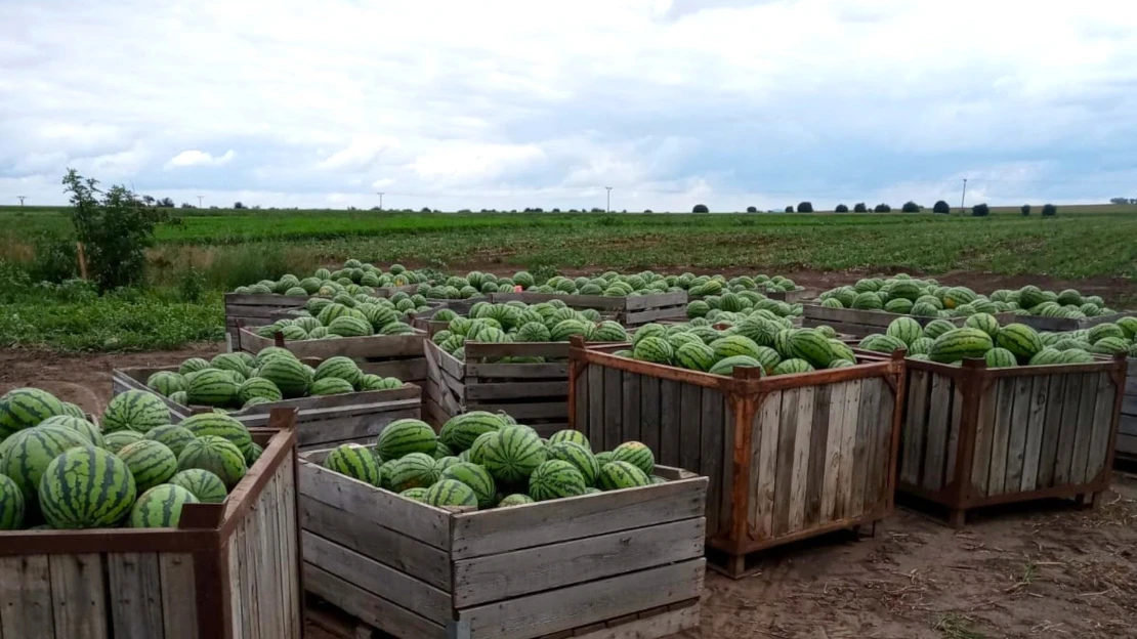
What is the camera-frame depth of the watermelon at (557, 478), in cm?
419.5
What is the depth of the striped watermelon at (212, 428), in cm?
373.4
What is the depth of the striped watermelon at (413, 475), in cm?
437.9
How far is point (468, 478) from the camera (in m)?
4.254
